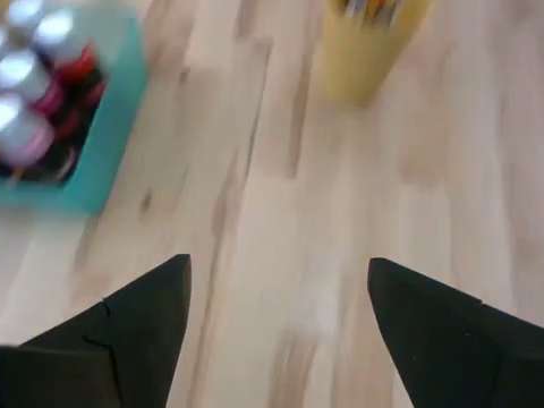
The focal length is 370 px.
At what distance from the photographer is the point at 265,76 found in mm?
371

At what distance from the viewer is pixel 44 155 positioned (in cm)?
26.3

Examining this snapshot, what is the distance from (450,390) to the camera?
0.240ft

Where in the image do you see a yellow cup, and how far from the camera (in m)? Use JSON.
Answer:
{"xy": [364, 51], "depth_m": 0.285}

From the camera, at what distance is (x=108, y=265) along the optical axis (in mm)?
294

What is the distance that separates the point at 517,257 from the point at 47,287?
38.2 centimetres

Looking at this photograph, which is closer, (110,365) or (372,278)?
(110,365)

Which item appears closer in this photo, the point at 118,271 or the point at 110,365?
the point at 110,365

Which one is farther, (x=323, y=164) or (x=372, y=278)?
(x=323, y=164)

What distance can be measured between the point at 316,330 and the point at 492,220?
0.176m

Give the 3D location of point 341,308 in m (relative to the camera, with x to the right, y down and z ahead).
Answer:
(0.054, 0.081, 0.287)

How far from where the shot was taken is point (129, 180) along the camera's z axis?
12.76 inches

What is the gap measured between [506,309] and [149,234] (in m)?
0.289

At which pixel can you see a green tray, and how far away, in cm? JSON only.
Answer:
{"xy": [103, 136], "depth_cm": 28.9}

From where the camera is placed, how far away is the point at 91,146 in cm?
27.0

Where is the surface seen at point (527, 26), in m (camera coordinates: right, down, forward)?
(0.266, -0.185, 0.400)

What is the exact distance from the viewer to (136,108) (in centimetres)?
35.1

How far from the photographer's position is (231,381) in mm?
265

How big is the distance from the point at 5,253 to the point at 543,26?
56.7 centimetres
